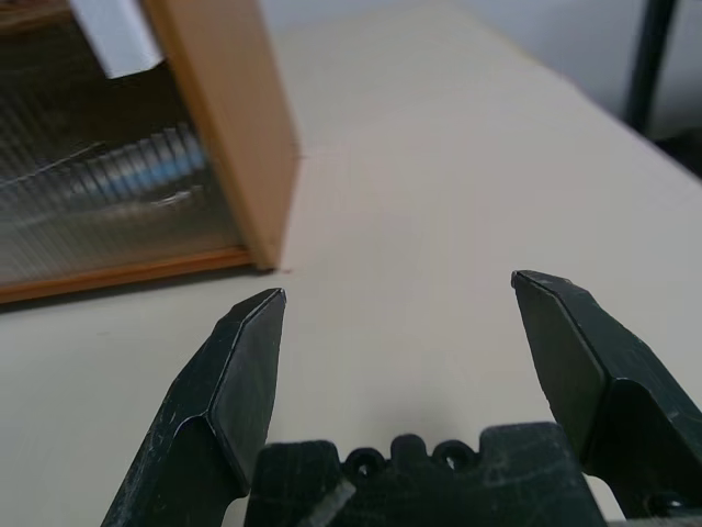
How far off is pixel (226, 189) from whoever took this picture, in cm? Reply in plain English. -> The estimated depth of pixel (226, 189) from the camera is 23.3 centimeters.
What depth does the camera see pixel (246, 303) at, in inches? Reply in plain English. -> The distance between the lens and pixel (246, 303) is 3.8 inches.
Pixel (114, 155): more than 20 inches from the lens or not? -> no
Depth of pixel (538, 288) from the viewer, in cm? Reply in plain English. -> From the lens, pixel (538, 288) is about 9.0 centimeters away.
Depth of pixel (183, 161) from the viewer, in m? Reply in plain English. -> The distance from the camera to pixel (183, 161) is 0.236 meters.
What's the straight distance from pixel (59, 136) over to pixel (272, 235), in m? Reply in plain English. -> As the crow flies, pixel (59, 136) to pixel (272, 235) is 0.126 meters.
